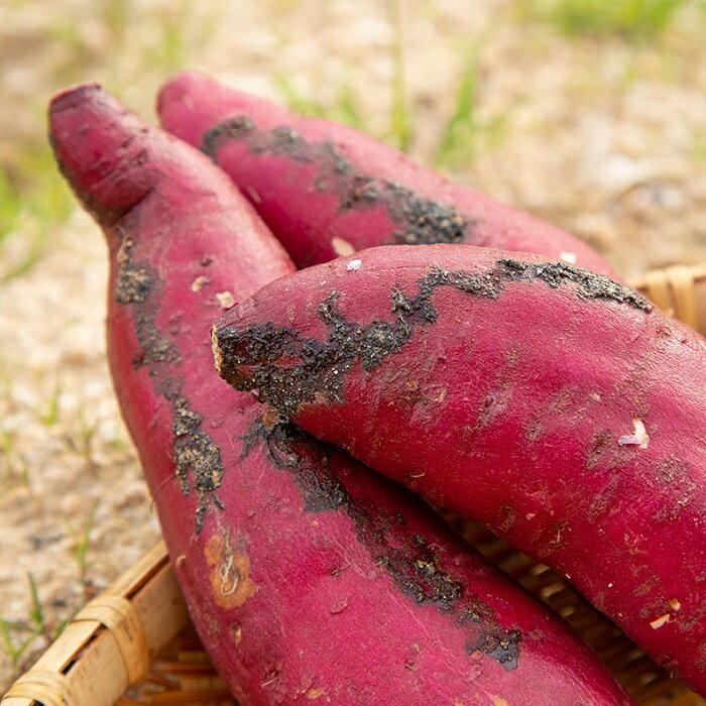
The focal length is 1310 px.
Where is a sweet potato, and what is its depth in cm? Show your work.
Position in the image: (276, 489)
Edges: (49, 111), (438, 701)
Apparent size = √((438 - 49)² + (701 - 111)²) = 707 px
Real size ≈ 16.5 cm
Distance from the camera = focal length × real size / apparent size = 1310 × 16.5 / 707 = 30.6 cm
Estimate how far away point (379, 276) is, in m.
0.293
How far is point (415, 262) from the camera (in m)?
0.295
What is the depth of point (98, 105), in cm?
34.9
